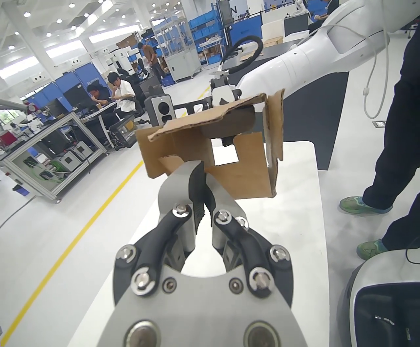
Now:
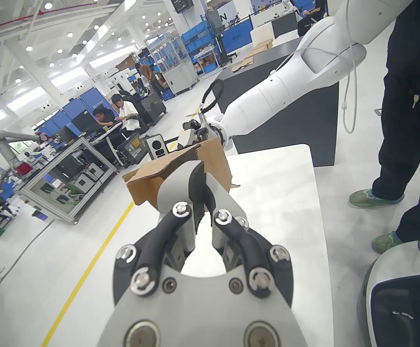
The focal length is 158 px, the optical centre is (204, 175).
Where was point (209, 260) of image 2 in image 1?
[201, 248]
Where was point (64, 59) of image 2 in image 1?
[62, 30]
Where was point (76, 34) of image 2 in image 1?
[79, 5]
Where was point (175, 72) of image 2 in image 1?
[178, 58]
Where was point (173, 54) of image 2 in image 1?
[178, 39]
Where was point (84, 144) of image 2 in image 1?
[74, 120]
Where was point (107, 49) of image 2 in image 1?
[109, 25]
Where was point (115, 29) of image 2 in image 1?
[120, 5]
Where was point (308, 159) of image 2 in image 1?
[312, 155]
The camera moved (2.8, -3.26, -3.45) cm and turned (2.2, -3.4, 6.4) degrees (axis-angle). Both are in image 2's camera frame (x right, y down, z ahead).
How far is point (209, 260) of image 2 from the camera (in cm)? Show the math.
In image 1: (201, 248)
Lens distortion: small
With the camera's turn undone = (201, 248) rotated by (-2.2, 3.4, -6.4) degrees = (219, 255)
Disparity in x = 219 - 209 = 10 px
Pixels from centre = 219 - 204 = 15 px
Depth = (focal length * move right - pixels from centre * move ahead) / disparity = (158 * 2.8 - 15 * (-3.45)) / 10 = (442.4 - (-51.75)) / 10 = 494.15 / 10 = 49.4 cm
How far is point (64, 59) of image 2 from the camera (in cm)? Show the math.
In image 1: (62, 30)
Lens distortion: too large to triangulate
Depth by eye ≈ 508.2 cm
